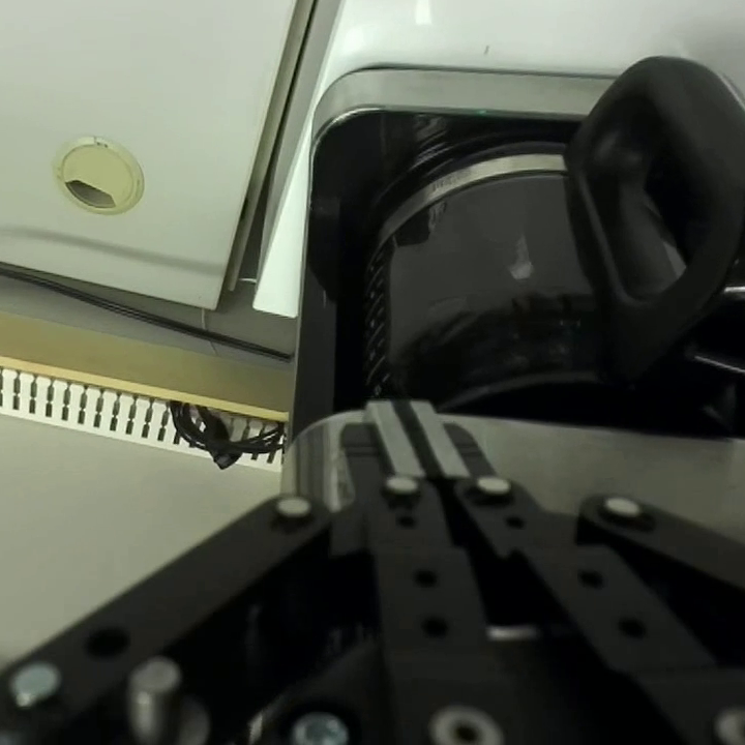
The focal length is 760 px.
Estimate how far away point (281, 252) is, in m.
0.489
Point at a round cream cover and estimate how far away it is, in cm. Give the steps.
Position in the image: (102, 167)
Endpoints: (69, 145), (132, 208)
Span in the image = sqrt((132 - 69)**2 + (208 - 145)**2) = 89 px
Physical span ~ 7.0 cm
Distance = focal length * physical span / span in the image = 760 * 7.0 / 89 = 59.8 cm
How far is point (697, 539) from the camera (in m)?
0.115
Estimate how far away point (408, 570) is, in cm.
10.1
